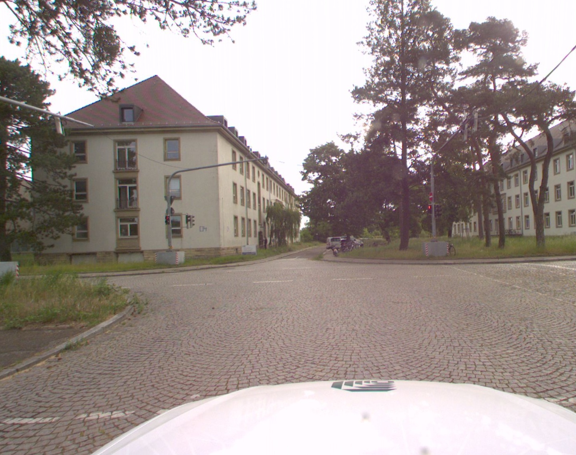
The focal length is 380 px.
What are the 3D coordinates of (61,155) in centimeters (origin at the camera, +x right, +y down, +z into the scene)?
(-1733, -555, 3422)

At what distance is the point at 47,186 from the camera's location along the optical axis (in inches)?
1546

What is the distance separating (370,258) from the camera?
26.0 m

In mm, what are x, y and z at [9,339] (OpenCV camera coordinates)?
(-4297, 1761, 6985)

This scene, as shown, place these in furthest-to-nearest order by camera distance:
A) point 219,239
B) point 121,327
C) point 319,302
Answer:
point 219,239 > point 319,302 > point 121,327

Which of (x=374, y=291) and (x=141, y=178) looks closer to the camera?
(x=374, y=291)

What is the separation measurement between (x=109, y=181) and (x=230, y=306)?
108 ft

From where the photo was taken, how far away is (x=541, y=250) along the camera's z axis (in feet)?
68.7

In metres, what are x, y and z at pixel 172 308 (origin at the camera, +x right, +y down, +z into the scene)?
(-2.64, 1.91, 9.76)

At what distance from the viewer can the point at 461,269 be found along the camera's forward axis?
15552 mm

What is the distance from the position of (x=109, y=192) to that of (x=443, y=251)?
3020 cm

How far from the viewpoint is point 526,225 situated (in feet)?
178

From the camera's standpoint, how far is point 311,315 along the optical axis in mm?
7599

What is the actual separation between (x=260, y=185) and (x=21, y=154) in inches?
1065

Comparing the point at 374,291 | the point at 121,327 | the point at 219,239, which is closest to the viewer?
the point at 121,327

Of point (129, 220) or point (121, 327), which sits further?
point (129, 220)

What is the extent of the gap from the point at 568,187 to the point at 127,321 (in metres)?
52.2

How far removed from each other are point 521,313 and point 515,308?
18.7 inches

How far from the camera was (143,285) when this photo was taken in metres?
15.9

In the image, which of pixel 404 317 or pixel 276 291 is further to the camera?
pixel 276 291

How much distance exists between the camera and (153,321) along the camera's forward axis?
8.35 m

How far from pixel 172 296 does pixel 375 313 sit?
22.3 ft

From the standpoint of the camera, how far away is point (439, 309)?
734 cm
